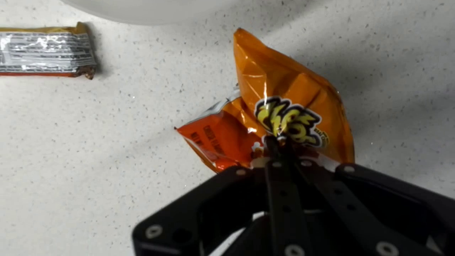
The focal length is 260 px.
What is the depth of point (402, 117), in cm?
24.6
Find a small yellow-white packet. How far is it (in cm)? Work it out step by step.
Location: (42, 51)
Edges: (49, 27), (49, 75)
Size in pixels = 75 - 27 = 48 px
Actual size ≈ 4.1 cm
Depth = focal length * actual size / size in pixels = 260 * 4.1 / 48 = 22.2 cm
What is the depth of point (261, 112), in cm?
14.9
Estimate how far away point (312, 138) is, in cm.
15.0
